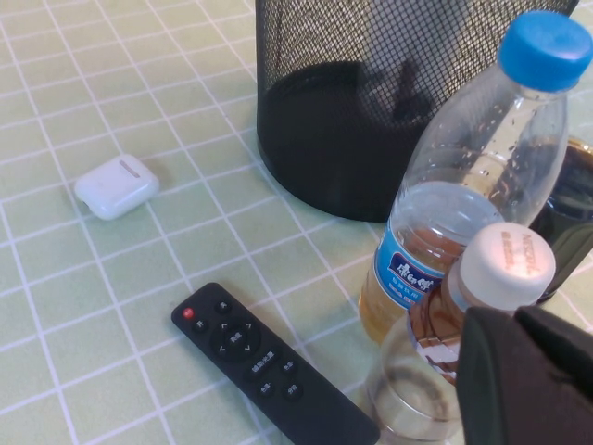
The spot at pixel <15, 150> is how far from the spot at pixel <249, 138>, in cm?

Around 18.6 centimeters.

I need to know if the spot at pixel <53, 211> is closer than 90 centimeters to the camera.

Yes.

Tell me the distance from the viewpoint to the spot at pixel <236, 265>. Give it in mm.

The spot at pixel <236, 265> sits about 398 millimeters away.

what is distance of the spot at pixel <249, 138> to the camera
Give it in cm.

Around 47.9 centimeters.

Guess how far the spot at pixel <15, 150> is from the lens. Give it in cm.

The camera is 44.7 centimeters from the spot at pixel <15, 150>.

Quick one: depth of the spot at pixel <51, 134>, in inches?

Roughly 18.1 inches from the viewpoint.

